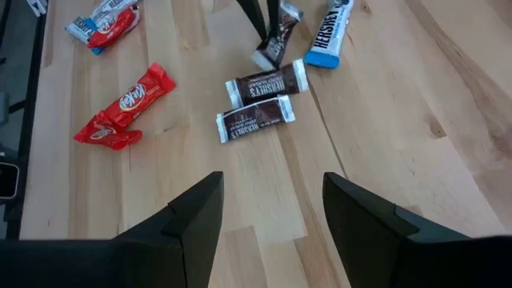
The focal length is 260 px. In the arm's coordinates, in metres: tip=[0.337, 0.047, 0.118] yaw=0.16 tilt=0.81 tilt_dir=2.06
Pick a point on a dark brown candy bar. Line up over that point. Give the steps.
Dark brown candy bar: at (244, 120)
Where the gripper would land: (315, 219)
Gap right in the picture ≈ -0.058 m
Gap up in the picture ≈ 0.092 m
Picture right, in the arm's axes = (cos(yaw), sin(yaw)) = (cos(0.16), sin(0.16)) = (0.987, 0.159)
Picture up, in the arm's axes = (-sin(yaw), cos(yaw)) = (-0.159, 0.987)
Move = gap right × picture right + gap up × picture up = -0.058 × (0.987, 0.159) + 0.092 × (-0.159, 0.987) = (-0.072, 0.082) m
Goal = tip + move = (0.337, 0.047) + (-0.072, 0.082) = (0.265, 0.129) m
Distance to move = √((-0.072)² + 0.082²) = 0.109 m
Lined up before the move (within 0.02 m)? 0.109 ≥ 0.02, so no
